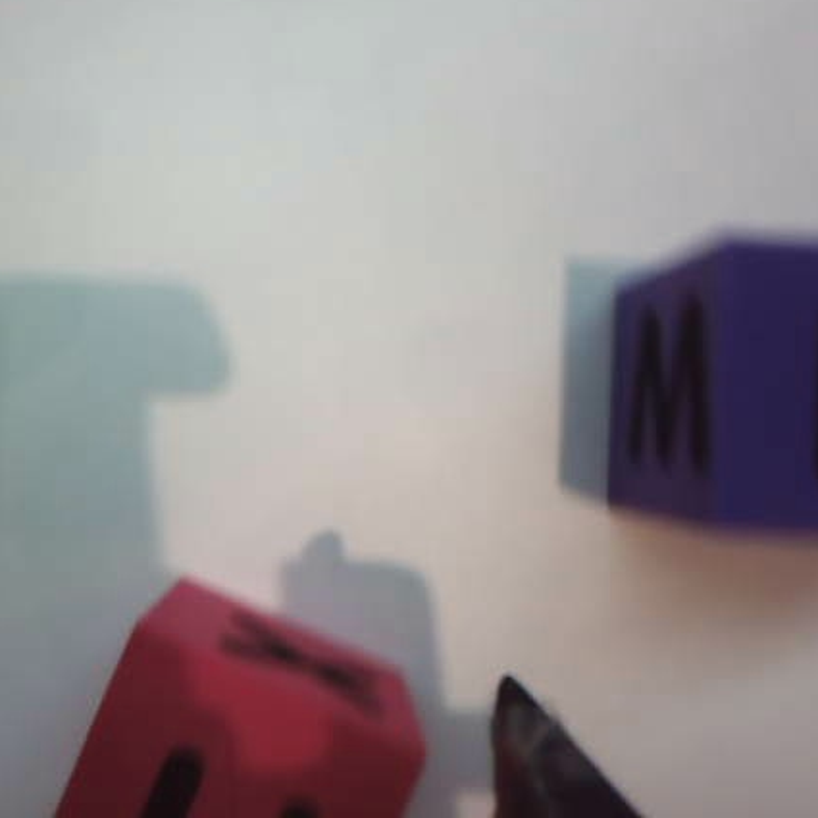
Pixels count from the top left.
Prompt: How much should the claw move across and up or down to aim at the red block in centimetres? Positive means right and down.
Response: (+0.1, +3.6)

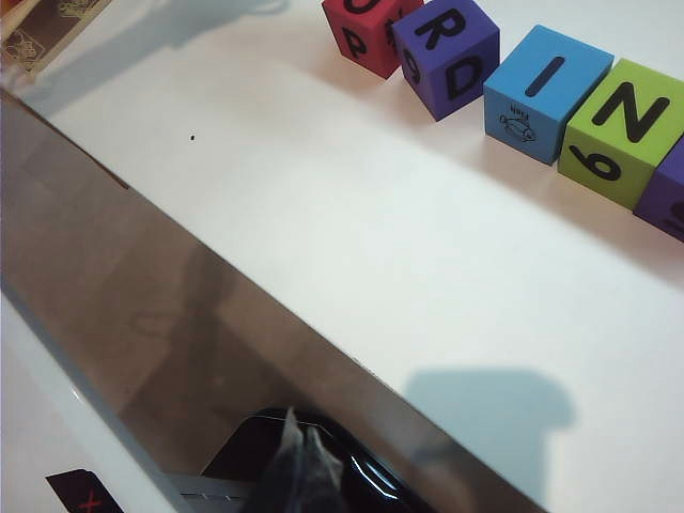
Prompt: How much should the claw move across and up or down to aim at the red block at (359, 21) in centimetres? Use signs: + is right and down.
Response: (+1.0, -4.3)

